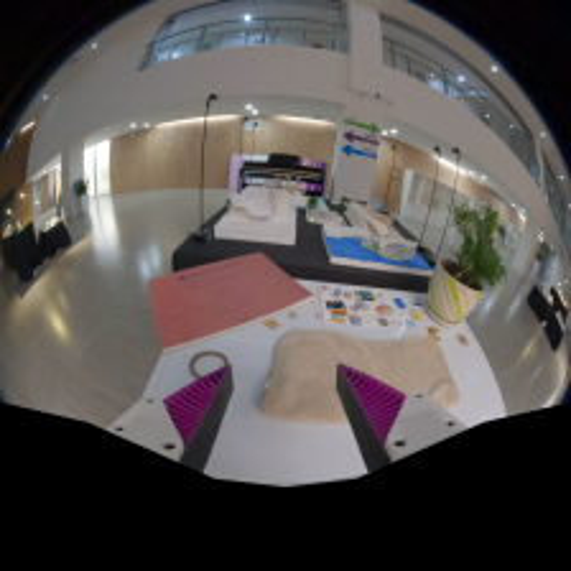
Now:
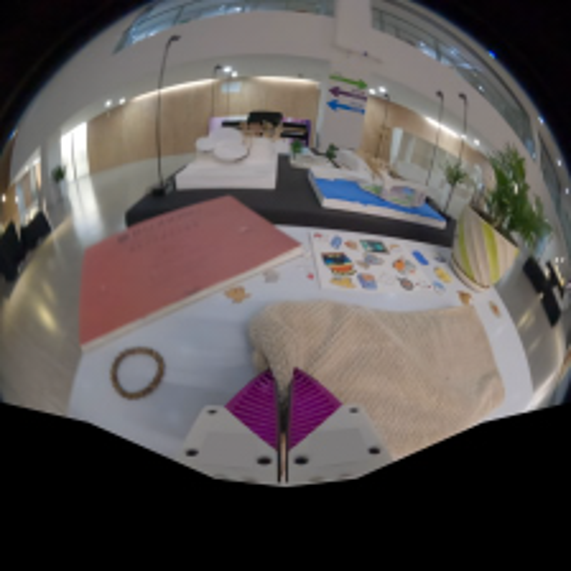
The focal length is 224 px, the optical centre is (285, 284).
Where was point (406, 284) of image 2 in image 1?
[383, 322]
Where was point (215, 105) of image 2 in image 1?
[236, 142]
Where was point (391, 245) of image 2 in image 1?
[377, 294]
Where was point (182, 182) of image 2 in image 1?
[219, 232]
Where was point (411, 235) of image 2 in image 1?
[400, 284]
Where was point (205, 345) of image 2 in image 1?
[253, 352]
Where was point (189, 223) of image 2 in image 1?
[234, 272]
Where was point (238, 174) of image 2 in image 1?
[265, 231]
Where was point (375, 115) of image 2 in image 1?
[388, 157]
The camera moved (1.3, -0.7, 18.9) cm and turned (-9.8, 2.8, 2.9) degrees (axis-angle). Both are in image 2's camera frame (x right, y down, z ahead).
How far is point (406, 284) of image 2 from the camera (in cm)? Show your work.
Same point in image 1: (383, 322)
Lens distortion: too large to triangulate
Depth by eye ≈ 34.4 cm
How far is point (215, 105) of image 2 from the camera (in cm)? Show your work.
Same point in image 1: (236, 142)
Lens distortion: too large to triangulate
Depth by eye ≈ 361.7 cm
